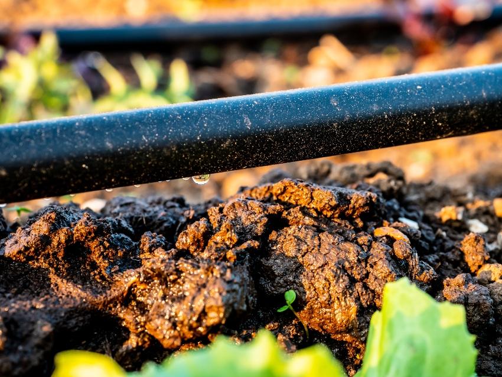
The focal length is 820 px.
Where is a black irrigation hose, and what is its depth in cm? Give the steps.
Pixel: (216, 28)
Edges: (58, 38), (395, 21)
Span in the image = sqrt((395 - 58)^2 + (38 - 21)^2) = 337 px
True span: about 19.5 cm
Depth = focal length * true span / span in the image = 820 * 19.5 / 337 = 47.4 cm
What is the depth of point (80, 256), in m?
0.221
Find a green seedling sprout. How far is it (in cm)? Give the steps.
Pixel: (289, 302)
Edges: (284, 292), (307, 338)
Span in the image = sqrt((307 - 284)^2 + (338 - 292)^2) = 51 px
True span: about 1.4 cm
Depth = focal length * true span / span in the image = 820 * 1.4 / 51 = 22.5 cm
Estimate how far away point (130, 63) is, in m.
0.476
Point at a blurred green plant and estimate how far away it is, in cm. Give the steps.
Pixel: (146, 85)
Edges: (95, 101), (189, 81)
Span in the image = sqrt((189 - 95)^2 + (101 - 81)^2) = 96 px
True span: about 4.6 cm
Depth = focal length * true span / span in the image = 820 * 4.6 / 96 = 39.3 cm
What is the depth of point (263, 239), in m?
0.225
